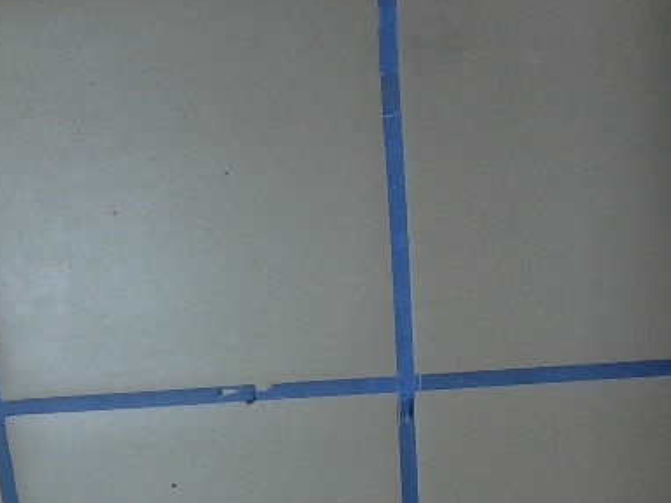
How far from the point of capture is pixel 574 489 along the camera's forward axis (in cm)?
48.2

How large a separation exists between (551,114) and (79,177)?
261 millimetres

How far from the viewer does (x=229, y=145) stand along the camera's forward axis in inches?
17.71

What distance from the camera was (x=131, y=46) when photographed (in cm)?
44.1

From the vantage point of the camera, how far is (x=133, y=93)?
0.446 m

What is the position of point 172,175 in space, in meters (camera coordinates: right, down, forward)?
(-0.090, -0.042, 0.454)

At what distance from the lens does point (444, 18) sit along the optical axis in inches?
17.04

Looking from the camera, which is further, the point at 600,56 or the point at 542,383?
the point at 542,383

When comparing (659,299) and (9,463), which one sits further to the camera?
(9,463)

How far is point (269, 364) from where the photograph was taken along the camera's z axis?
473 millimetres

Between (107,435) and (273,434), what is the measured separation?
9.9cm

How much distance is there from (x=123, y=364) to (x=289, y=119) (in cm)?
17.2

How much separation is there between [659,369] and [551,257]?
9.4 centimetres

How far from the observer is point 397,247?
457mm

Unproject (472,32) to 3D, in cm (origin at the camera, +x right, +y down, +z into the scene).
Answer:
(7.3, -11.6, 43.4)

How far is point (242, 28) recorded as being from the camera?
43.8cm

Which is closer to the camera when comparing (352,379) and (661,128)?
(661,128)

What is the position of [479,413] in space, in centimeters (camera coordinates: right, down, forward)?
(8.5, 9.5, 47.4)

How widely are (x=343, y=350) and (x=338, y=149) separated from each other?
115 mm

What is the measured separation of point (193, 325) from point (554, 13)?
26.2 cm

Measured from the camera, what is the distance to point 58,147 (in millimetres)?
453
